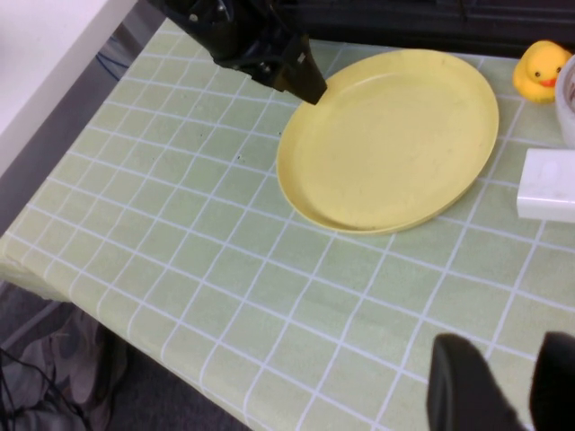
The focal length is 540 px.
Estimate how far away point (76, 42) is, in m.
0.723
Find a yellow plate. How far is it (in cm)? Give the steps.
Position in the image: (398, 136)
Endpoints: (306, 217), (472, 67)
Size in the image = sqrt((472 - 306)^2 + (217 - 67)^2) = 224 px
True size: about 18.2 cm
Distance from the camera = focal length * true size / size in the image = 540 * 18.2 / 224 = 43.9 cm
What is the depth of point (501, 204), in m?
0.382
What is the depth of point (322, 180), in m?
0.467
